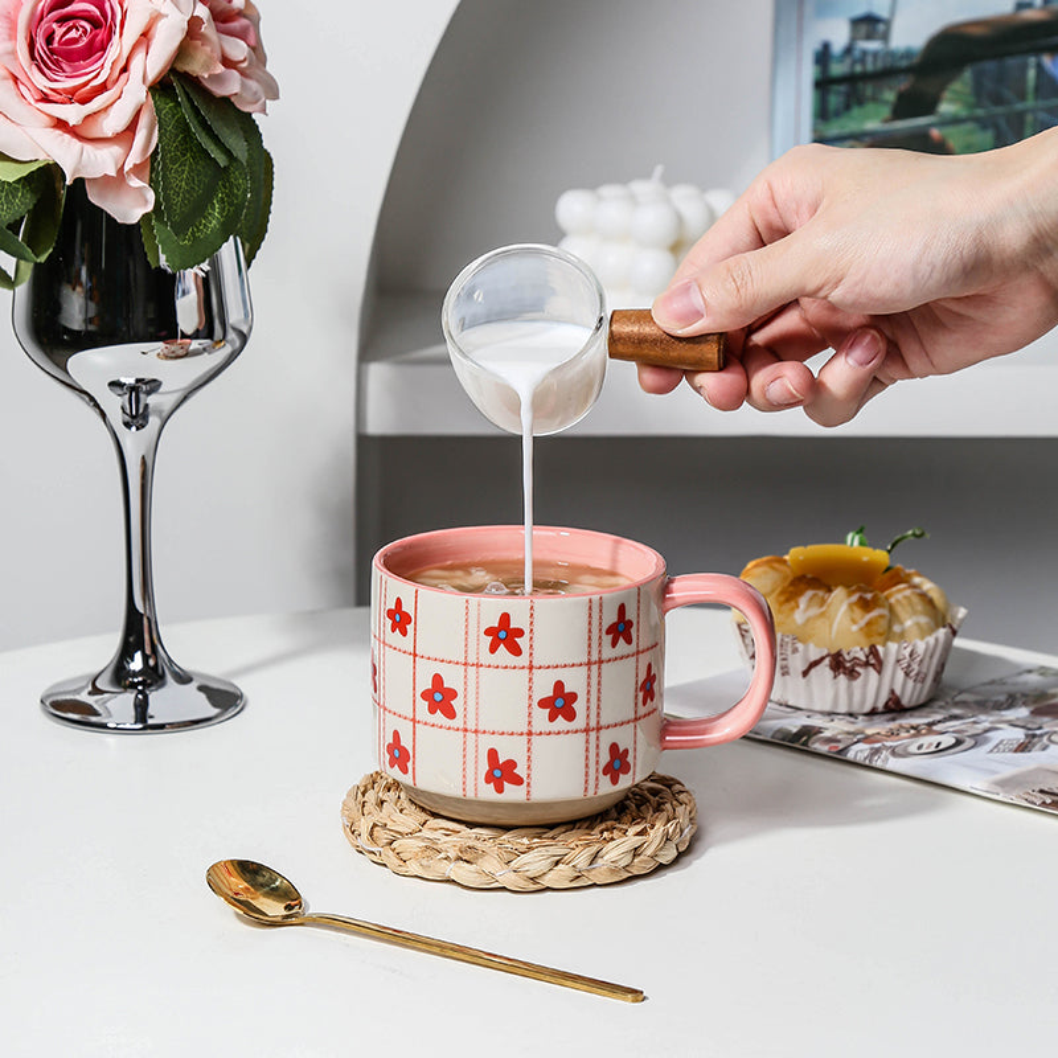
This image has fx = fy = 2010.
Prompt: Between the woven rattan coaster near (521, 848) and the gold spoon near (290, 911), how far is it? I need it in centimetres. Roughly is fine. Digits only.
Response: 7

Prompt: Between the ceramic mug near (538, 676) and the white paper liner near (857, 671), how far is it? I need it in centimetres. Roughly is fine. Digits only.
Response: 19

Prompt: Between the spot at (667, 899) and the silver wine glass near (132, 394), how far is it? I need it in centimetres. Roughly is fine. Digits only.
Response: 31

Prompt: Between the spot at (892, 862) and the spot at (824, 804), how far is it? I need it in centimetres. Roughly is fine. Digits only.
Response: 5

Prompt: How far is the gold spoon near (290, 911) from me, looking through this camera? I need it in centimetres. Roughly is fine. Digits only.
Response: 59

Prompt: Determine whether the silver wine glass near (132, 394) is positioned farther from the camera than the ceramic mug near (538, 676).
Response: yes

